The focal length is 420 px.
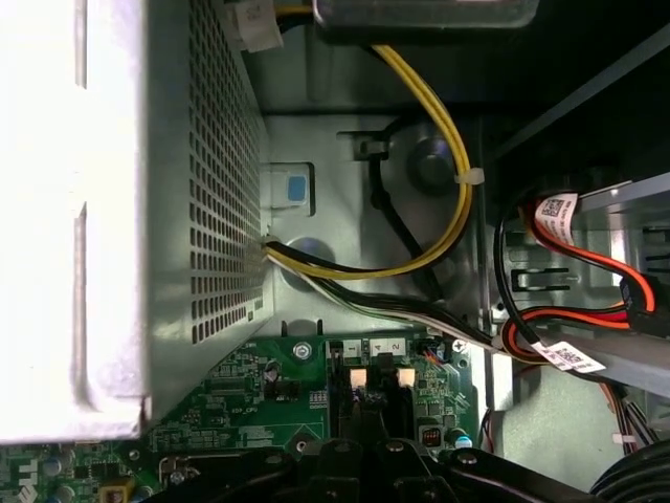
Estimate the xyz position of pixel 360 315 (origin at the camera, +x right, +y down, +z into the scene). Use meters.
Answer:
(0.013, 0.028, 0.201)

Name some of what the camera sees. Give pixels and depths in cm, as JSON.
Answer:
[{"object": "perforated metal cage", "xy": [210, 189], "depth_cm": 8.6}]

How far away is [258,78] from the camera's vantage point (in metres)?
0.168

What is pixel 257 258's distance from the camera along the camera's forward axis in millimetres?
155

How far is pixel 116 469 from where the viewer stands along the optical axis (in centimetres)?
18.4

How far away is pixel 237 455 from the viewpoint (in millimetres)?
187

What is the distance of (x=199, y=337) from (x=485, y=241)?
0.542 feet

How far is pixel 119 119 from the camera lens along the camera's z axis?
0.167 ft

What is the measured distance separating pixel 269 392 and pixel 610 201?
15.3 centimetres

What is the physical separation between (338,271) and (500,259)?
0.199 ft

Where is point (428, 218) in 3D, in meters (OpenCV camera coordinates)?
(0.047, -0.019, 0.207)

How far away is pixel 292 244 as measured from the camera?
0.671 ft

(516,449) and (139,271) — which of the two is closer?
(139,271)

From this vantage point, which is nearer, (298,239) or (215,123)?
(215,123)

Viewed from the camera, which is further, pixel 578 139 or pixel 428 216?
pixel 428 216

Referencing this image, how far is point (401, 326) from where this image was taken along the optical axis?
198 mm

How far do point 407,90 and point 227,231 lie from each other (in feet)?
0.392

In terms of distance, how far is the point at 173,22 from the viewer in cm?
6.2
